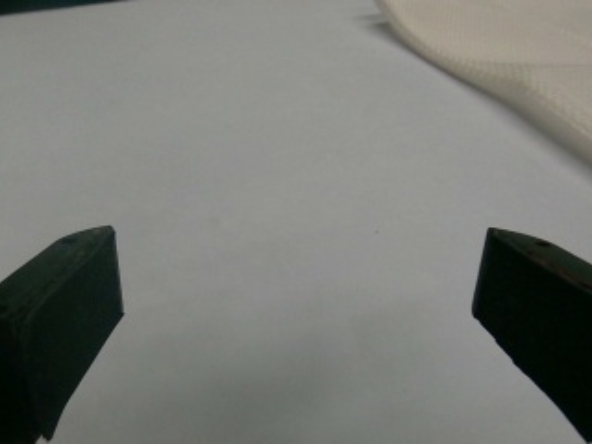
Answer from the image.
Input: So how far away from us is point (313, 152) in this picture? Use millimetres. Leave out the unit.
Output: 242
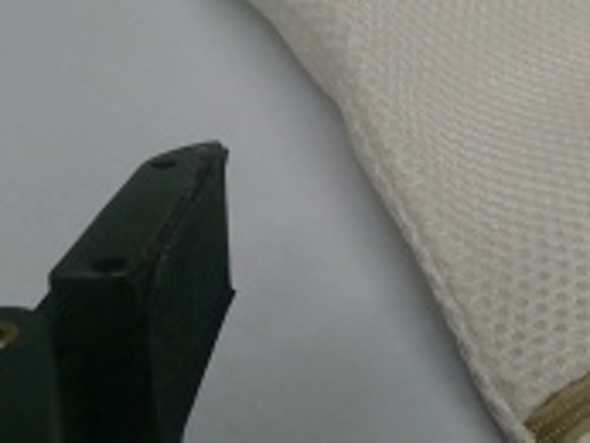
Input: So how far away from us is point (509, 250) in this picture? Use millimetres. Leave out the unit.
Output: 172
